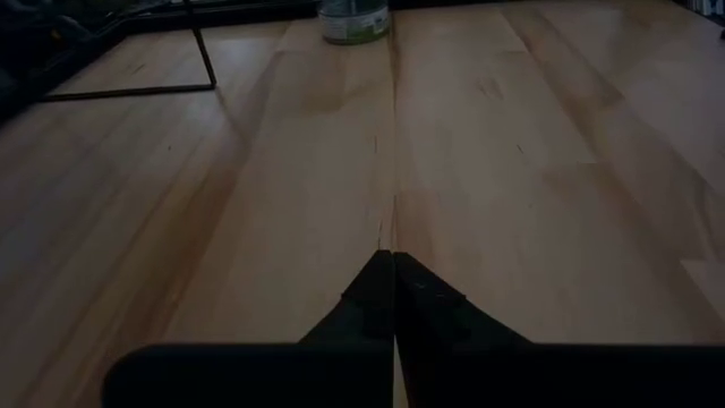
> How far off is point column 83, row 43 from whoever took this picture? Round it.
0.46 metres, roughly.
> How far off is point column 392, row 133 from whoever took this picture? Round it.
0.29 metres, roughly.
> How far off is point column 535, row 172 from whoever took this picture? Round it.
0.24 metres, roughly.
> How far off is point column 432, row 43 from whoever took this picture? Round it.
0.41 metres, roughly.
